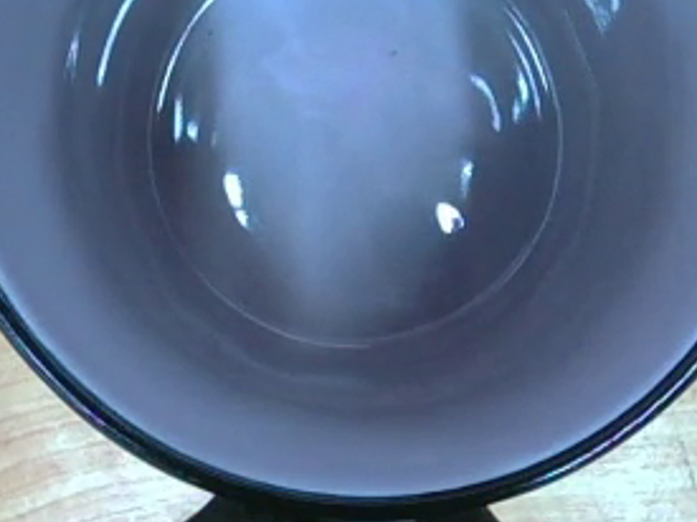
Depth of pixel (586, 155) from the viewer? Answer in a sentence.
Along the camera's viewing axis, pixel (586, 155) is 5.0 in out.
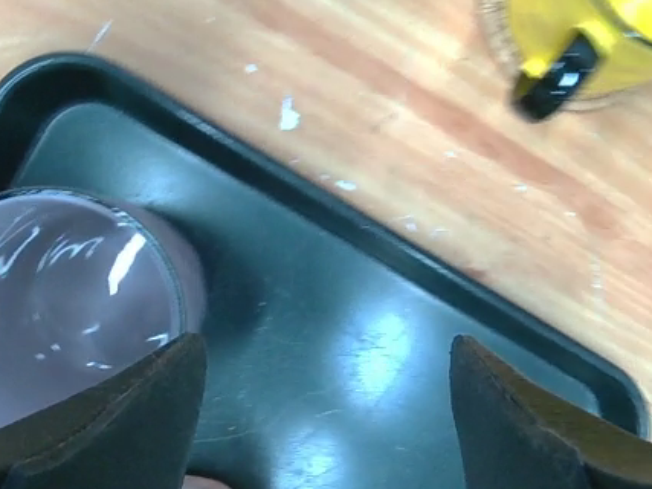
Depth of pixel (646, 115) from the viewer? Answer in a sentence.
Along the camera's viewing axis, pixel (646, 115) is 11.7 in out.
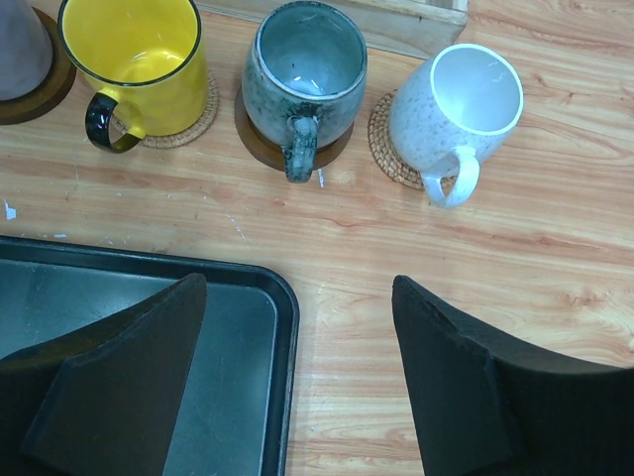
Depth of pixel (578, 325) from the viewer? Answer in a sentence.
Along the camera's viewing axis, pixel (578, 325) is 14.3 in out.
